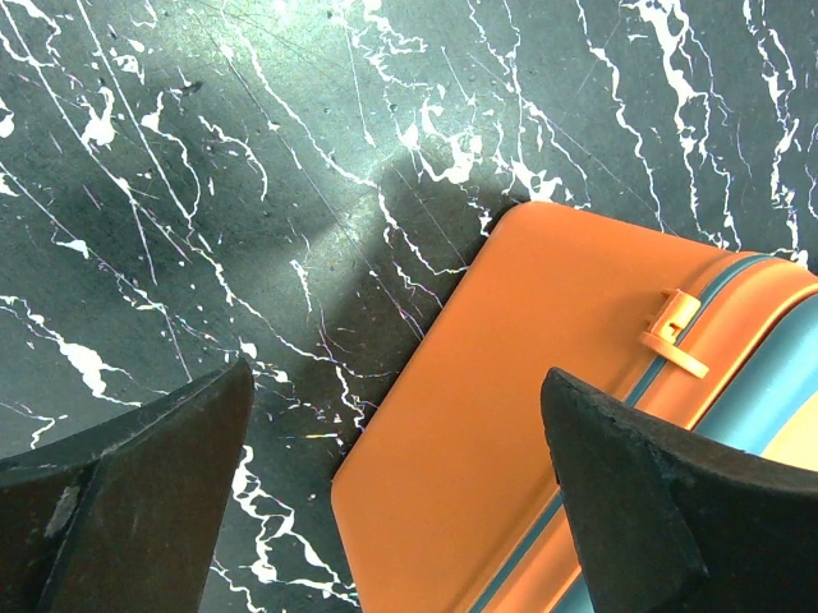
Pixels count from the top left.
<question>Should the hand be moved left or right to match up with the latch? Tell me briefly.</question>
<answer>From what I can see, right.</answer>
